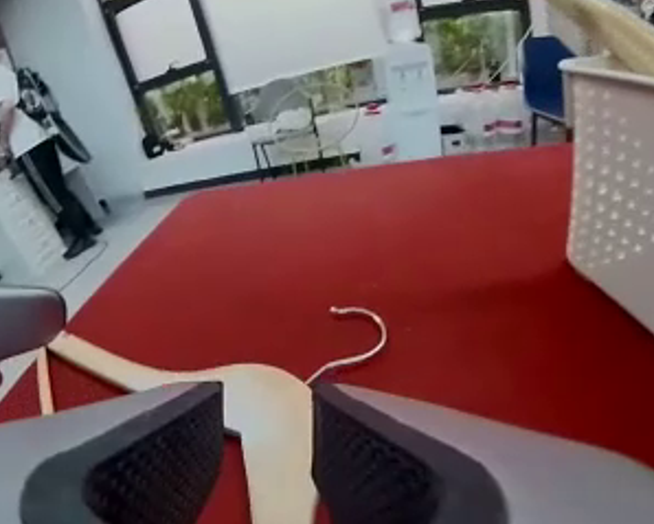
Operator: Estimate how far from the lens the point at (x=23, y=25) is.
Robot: approximately 188 centimeters
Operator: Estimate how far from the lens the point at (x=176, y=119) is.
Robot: approximately 284 centimeters
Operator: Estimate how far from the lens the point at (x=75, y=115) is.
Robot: approximately 250 centimeters
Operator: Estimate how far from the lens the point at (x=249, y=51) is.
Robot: approximately 245 centimeters
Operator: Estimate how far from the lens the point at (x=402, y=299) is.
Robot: approximately 25 centimeters
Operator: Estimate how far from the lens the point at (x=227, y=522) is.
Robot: approximately 14 centimeters
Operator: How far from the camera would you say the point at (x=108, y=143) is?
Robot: approximately 269 centimeters
